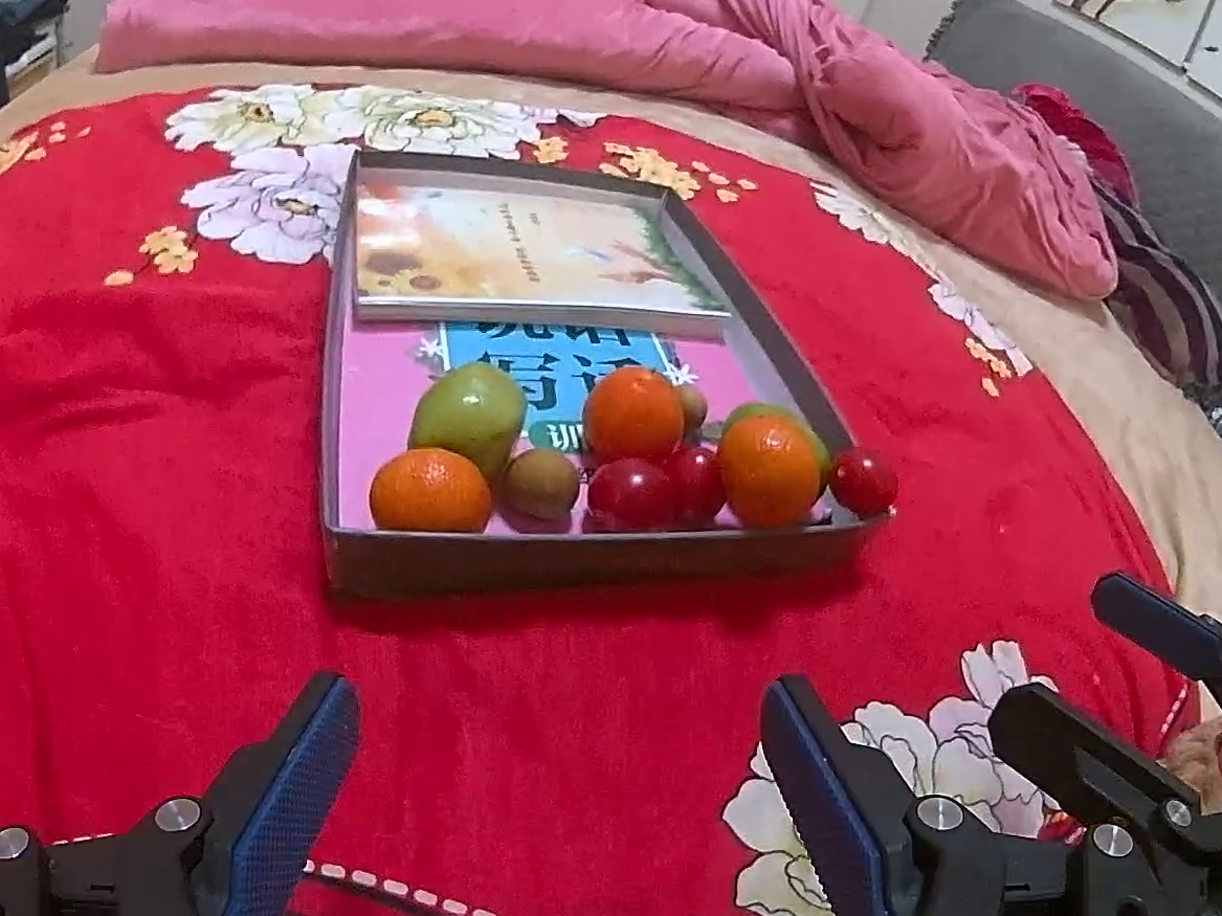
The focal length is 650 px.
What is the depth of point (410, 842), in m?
0.165
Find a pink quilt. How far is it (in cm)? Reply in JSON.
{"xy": [738, 38], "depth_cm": 68.9}
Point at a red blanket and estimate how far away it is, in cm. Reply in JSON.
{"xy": [35, 553], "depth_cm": 17.3}
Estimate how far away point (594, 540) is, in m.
0.206
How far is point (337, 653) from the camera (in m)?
0.192
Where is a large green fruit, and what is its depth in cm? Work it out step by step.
Position in the image: (471, 411)
Edge pixels: (424, 394), (518, 435)
Size in pixels = sqrt((518 - 424)^2 + (435 - 394)^2) = 103 px
Physical size: about 3.6 cm
Depth = focal length * physical size / size in pixels = 650 * 3.6 / 103 = 22.7 cm
